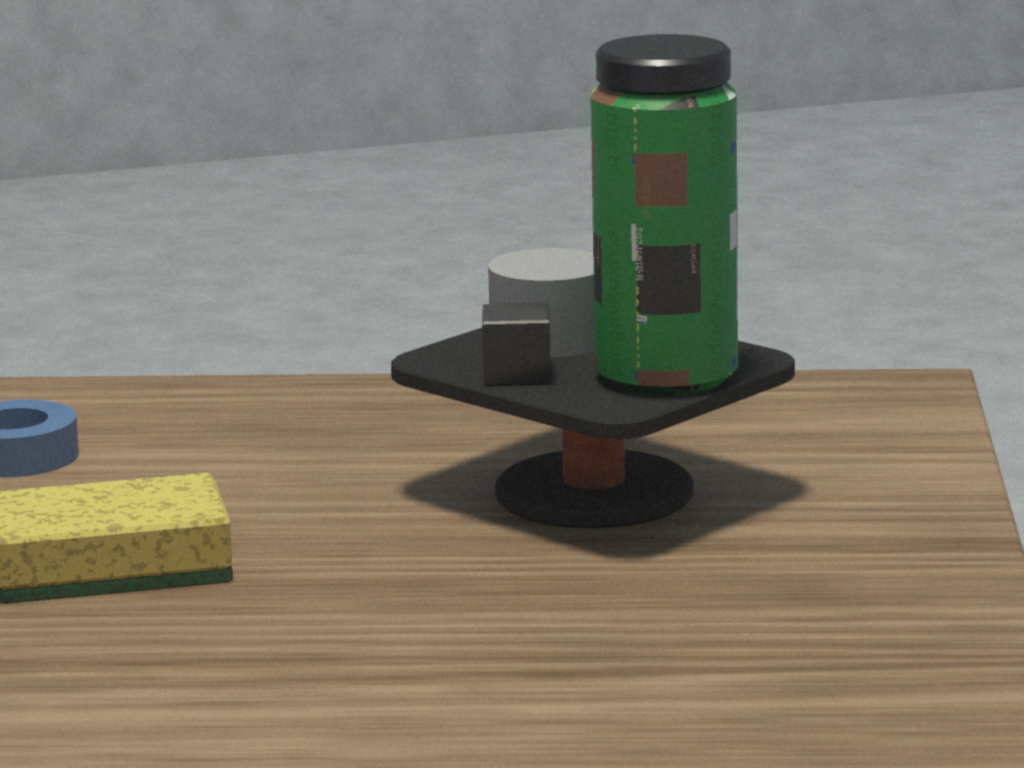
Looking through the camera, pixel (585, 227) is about 4.39 metres away.
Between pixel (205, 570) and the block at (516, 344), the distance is 0.16 metres.
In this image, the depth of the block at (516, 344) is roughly 1.42 metres.
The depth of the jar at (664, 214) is 1.38 metres.
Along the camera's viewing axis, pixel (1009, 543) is 1.41 metres out.
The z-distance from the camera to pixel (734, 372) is 1.43 metres.
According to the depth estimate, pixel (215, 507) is 1.39 metres from the camera.
